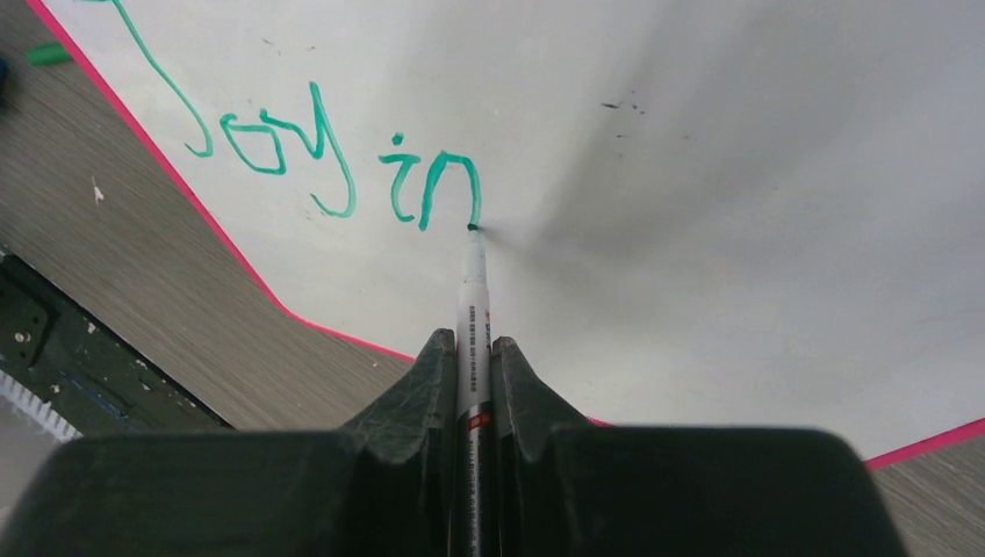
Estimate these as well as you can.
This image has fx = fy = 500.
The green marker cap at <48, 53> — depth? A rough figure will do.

About 38 cm from the camera.

